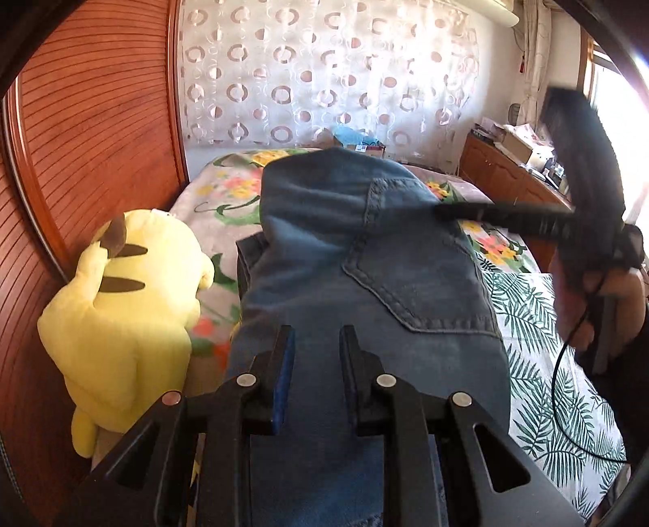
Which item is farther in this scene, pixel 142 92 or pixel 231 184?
pixel 231 184

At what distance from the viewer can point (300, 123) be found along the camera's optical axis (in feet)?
5.189

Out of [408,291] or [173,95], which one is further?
[173,95]

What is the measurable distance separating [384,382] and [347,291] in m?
0.083

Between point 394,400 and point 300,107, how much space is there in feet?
6.150

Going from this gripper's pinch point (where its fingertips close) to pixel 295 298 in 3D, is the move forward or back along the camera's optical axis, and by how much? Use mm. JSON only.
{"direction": "forward", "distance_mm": 22}

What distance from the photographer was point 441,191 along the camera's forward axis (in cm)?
113.7

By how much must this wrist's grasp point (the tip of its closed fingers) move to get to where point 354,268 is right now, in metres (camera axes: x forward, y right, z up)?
(0.034, 0.024, 0.038)

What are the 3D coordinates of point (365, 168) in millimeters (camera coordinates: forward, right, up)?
(195, 38, 87)

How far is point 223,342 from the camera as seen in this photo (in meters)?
0.391

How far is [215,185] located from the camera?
0.788 m

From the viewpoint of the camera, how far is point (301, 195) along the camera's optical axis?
192 mm

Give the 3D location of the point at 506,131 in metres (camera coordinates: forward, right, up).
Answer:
(1.269, 1.418, 1.064)

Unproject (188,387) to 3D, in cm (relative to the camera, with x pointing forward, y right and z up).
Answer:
(32.1, -20.3, -17.7)

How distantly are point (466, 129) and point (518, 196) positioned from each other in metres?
0.760

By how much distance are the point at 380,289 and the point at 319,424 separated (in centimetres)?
8.8

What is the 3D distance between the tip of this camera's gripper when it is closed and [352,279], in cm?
4.8

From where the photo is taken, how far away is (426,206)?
17.9 cm

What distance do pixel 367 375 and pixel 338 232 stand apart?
0.116 meters

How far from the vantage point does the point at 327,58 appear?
4.083 feet

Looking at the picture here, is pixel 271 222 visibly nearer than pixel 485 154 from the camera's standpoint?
Yes

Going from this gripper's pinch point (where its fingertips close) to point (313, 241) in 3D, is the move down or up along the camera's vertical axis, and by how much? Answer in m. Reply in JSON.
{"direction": "up", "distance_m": 0.057}

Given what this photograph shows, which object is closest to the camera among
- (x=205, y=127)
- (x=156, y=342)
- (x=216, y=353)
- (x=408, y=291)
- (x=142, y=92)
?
(x=408, y=291)

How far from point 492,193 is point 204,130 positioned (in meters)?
2.224

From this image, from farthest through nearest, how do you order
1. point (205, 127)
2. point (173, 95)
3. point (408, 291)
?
point (205, 127)
point (173, 95)
point (408, 291)

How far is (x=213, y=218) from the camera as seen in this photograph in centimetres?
63.9

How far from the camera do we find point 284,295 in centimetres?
15.5
